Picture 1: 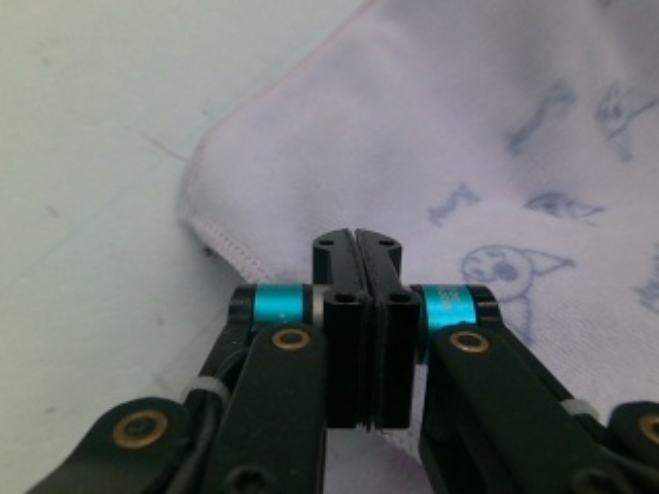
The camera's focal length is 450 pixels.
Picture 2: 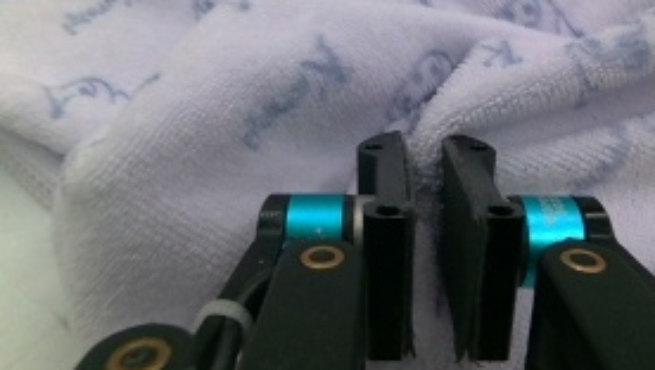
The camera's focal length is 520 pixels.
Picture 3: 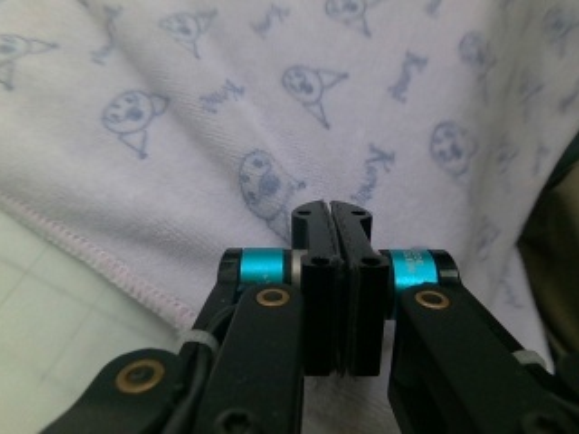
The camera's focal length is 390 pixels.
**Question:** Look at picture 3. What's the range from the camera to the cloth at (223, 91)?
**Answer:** 13.8 cm.

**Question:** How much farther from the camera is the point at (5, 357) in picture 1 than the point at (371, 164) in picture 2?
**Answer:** 3.0 cm.

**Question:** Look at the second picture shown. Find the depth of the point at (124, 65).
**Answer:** 14.6 cm.

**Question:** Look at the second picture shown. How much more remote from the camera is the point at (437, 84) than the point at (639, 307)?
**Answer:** 6.6 cm.

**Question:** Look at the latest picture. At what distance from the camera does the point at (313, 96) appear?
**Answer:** 14.8 cm.

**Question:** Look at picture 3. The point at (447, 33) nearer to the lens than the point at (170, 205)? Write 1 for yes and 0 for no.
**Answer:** 0

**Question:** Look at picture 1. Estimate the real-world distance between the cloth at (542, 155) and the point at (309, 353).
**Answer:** 13.5 cm.

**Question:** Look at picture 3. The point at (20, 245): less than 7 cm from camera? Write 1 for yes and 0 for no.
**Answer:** 0

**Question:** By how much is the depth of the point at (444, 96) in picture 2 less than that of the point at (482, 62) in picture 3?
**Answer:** 4.5 cm.

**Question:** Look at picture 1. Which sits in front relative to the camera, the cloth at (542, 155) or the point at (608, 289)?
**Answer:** The point at (608, 289).

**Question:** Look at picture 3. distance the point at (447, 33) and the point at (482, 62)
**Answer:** 1.9 cm.

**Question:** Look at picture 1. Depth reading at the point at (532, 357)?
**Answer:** 7.5 cm.

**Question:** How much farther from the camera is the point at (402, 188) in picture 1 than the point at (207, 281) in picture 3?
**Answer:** 5.3 cm.

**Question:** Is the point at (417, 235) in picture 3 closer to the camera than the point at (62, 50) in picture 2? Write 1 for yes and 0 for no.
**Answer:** 1

